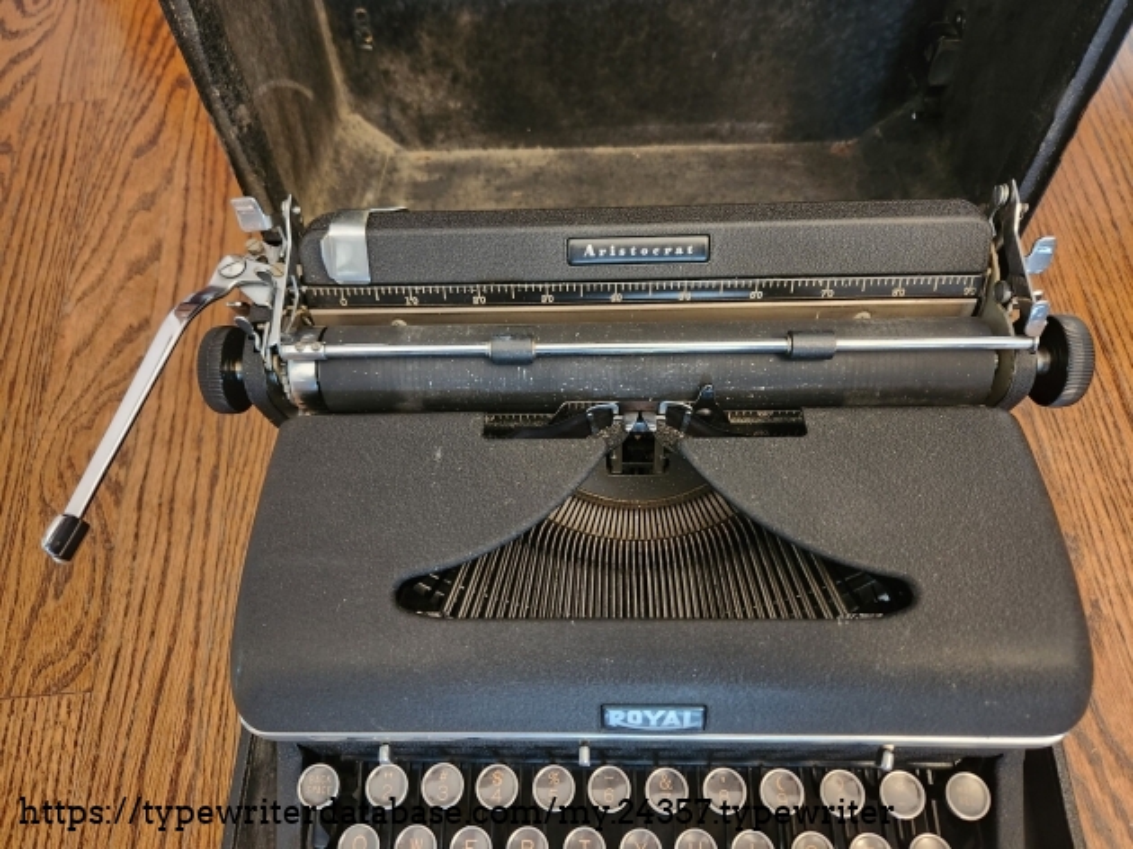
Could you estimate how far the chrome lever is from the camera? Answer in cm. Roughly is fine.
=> 55
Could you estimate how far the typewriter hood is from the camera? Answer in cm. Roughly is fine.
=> 49
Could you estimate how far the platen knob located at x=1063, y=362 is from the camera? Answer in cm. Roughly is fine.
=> 53
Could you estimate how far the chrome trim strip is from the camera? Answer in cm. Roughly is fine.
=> 51
